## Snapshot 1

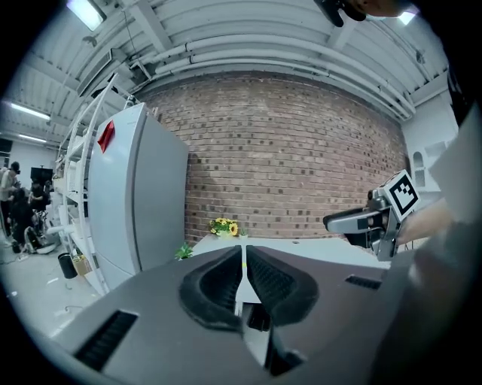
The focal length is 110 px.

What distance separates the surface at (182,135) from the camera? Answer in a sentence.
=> The camera's distance to the surface at (182,135) comes out to 37.7 inches.
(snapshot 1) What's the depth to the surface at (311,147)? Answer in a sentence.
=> Relative to the camera, the surface at (311,147) sits at a depth of 34.9 inches.
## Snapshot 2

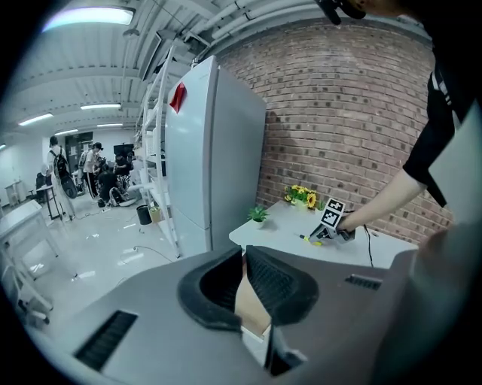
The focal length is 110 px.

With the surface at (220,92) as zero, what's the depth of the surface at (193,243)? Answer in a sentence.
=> Subtracting the depth of the surface at (220,92) from that of the surface at (193,243) gives 11.4 inches.
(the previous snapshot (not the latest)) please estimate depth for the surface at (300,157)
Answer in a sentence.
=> The surface at (300,157) has a depth from the camera of 35.2 inches.
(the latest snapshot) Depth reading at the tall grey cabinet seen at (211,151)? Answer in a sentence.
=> The estimated depth of the tall grey cabinet seen at (211,151) from the camera is 19.0 inches.
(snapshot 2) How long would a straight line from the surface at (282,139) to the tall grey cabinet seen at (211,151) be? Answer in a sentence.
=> A string stretched from the surface at (282,139) to the tall grey cabinet seen at (211,151) would measure 22.7 inches.
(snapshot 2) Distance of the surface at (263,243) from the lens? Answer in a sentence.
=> The range from the camera to the surface at (263,243) is 16.8 inches.
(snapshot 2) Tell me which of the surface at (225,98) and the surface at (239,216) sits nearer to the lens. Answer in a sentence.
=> Comparing the surface at (225,98) with the surface at (239,216), the nearer to the camera is the surface at (225,98).
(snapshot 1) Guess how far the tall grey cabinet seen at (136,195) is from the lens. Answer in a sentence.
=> In camera coordinates, the tall grey cabinet seen at (136,195) has a depth of 16.2 inches.
